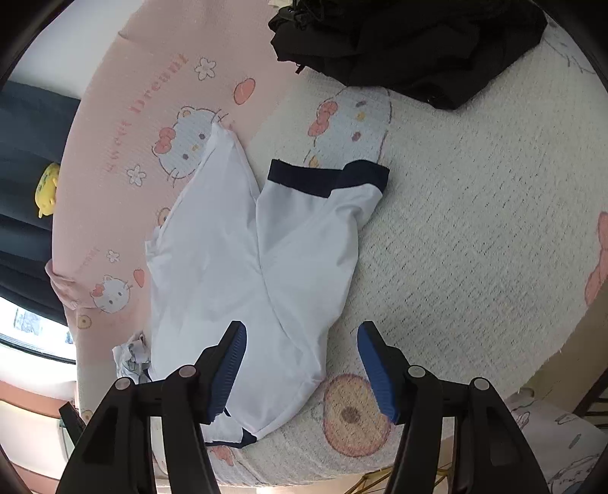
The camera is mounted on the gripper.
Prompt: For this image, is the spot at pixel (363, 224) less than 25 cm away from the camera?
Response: Yes.

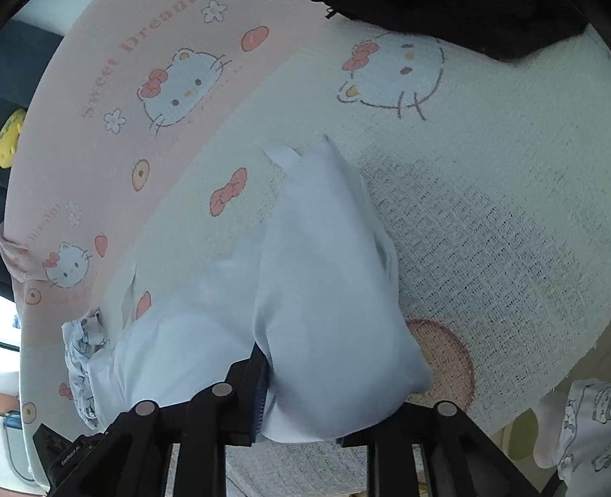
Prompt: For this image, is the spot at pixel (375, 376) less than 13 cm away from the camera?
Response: Yes.

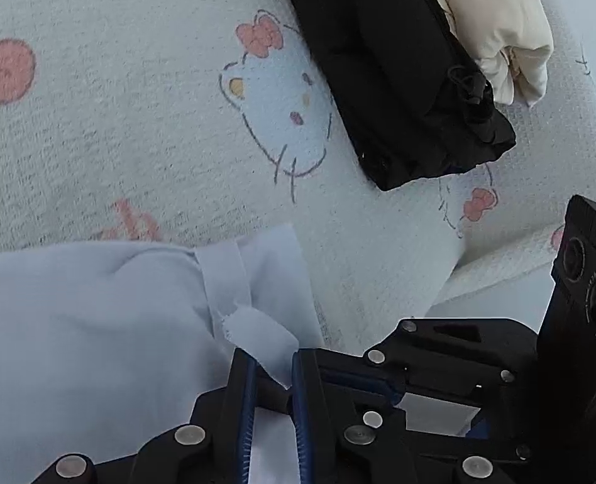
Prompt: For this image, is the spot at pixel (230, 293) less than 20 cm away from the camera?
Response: Yes.

